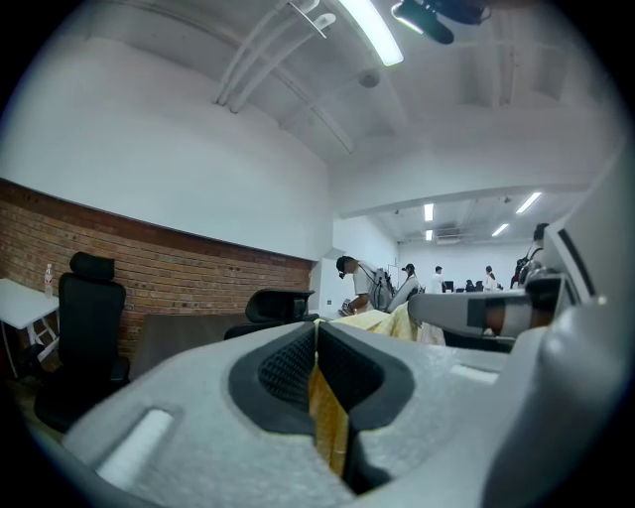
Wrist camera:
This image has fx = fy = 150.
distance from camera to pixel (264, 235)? 146 cm.
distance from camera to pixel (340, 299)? 238 cm.
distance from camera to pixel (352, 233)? 293 cm.
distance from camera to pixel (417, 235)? 532 cm.
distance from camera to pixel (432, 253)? 537 cm.
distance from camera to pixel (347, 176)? 213 cm.
